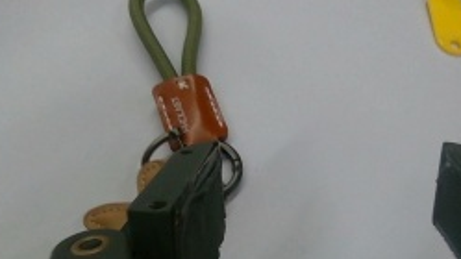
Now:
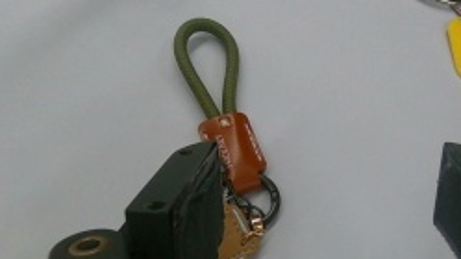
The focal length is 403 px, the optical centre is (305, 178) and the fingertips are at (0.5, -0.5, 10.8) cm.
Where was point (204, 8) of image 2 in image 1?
out of view
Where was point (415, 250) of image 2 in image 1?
[408, 244]
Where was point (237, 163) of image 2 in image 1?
[196, 128]
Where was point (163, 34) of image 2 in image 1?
out of view
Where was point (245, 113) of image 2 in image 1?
[206, 76]
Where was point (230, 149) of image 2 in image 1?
[188, 113]
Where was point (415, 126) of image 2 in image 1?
[394, 100]
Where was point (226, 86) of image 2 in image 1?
[186, 47]
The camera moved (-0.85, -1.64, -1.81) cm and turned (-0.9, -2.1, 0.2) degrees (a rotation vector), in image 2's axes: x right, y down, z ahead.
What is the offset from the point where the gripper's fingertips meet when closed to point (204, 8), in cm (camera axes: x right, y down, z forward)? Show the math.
In image 1: out of view, so can't triangulate
Depth by eye ≈ 23.6 cm
Right of the camera = (x - centre x) * depth / focal length = (204 - 305) * 23.6 / 403 = -5.9 cm
Down from the camera = (y - centre y) * depth / focal length = (8 - 178) * 23.6 / 403 = -10.0 cm
From the fingertips = (right, down, depth) - fingertips = (-5.9, -10.0, 23.6) - (0.5, -0.5, 10.8) = (-6.4, -9.5, 12.8) cm
Between the fingers? no
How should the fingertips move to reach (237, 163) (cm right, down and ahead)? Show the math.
In image 1: (196, 128)
Lens distortion: small
Corrected for the turn = (196, 128) rotated by (0.9, 2.1, -0.2) degrees = (211, 122)
Disparity in y = 122 - 163 = -41 px
Pixels from centre = 122 - 178 = -56 px
Depth = (focal length * move down - pixels from centre * move ahead) / disparity = (403 * (-1.64) - (-56) * (-1.81)) / (-41) = (-660.92 - 101.36) / (-41) = -762.28 / (-41) = 18.6 cm
Right of the camera = (x - centre x) * depth / focal length = (237 - 305) * 18.6 / 403 = -3.1 cm
Down from the camera = (y - centre y) * depth / focal length = (163 - 178) * 18.6 / 403 = -0.7 cm
From the fingertips = (right, down, depth) - fingertips = (-3.1, -0.7, 18.6) - (0.5, -0.5, 10.8) = (-3.6, -0.2, 7.8) cm
Between the fingers? no
